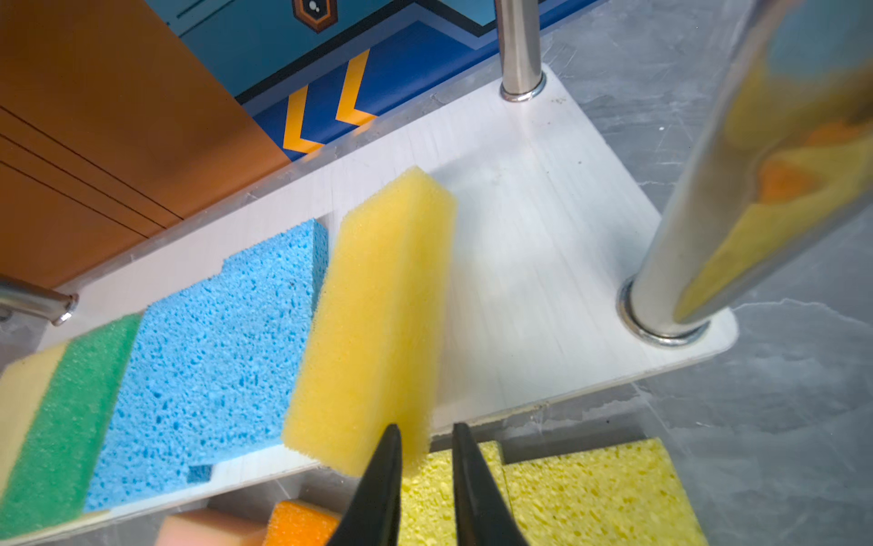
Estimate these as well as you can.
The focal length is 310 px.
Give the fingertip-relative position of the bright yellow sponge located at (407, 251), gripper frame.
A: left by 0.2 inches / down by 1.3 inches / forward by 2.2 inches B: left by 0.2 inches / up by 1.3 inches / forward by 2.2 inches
B
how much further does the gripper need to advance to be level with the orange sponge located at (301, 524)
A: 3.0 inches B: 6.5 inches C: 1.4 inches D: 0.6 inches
C
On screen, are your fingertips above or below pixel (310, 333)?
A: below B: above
A
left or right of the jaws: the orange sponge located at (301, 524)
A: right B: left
B
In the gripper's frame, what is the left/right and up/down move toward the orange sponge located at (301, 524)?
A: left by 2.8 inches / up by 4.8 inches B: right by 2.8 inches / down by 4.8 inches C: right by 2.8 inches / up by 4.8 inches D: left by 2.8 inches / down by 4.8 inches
D
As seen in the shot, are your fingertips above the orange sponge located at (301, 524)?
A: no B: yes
B
